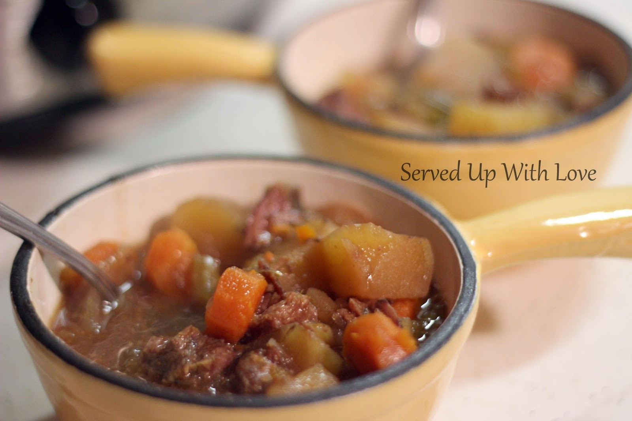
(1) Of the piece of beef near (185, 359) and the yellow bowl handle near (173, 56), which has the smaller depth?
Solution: the piece of beef
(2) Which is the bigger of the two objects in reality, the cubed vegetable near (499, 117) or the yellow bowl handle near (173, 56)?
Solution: the yellow bowl handle
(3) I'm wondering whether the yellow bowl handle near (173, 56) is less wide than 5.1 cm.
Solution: yes
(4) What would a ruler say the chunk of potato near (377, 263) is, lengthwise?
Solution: approx. 3.1 cm
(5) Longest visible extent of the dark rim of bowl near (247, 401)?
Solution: approx. 11.7 cm
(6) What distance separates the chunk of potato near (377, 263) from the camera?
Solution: approx. 27.9 cm
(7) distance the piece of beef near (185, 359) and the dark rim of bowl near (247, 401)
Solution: approx. 3.7 cm
